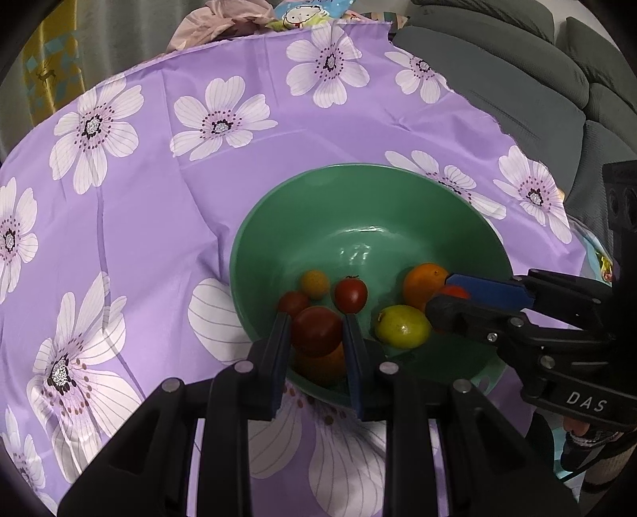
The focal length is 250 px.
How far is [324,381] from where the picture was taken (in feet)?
0.479

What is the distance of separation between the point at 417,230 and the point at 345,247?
7.8 centimetres

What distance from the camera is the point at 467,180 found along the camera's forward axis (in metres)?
0.385

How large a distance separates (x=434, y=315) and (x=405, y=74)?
2.251 feet

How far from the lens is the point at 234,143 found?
0.393m

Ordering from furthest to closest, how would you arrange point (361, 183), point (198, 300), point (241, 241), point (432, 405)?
point (361, 183)
point (198, 300)
point (241, 241)
point (432, 405)

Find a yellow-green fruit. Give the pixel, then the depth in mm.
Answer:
(402, 325), 168 mm

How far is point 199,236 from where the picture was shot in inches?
9.37

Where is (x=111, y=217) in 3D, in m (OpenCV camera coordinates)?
(-0.332, -0.067, 0.280)

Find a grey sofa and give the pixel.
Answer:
[537, 80]

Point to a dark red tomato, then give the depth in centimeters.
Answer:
(316,330), 11.6 centimeters

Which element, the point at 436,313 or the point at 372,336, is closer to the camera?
the point at 436,313

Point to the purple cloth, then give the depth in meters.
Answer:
(159,179), 0.330 meters

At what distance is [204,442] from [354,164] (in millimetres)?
225

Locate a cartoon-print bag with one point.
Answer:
(299, 12)

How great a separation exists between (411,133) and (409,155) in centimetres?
14.3

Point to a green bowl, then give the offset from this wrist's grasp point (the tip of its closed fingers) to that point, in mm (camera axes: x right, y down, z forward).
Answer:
(398, 191), offset (78, -102, 94)

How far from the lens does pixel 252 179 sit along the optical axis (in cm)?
31.9

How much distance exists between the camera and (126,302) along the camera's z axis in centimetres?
18.6

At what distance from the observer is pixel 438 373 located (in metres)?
0.148

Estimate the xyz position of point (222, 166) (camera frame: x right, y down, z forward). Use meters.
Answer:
(-0.152, -0.148, 0.343)

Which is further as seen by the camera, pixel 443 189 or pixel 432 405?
pixel 443 189

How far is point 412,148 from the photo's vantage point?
0.440 metres
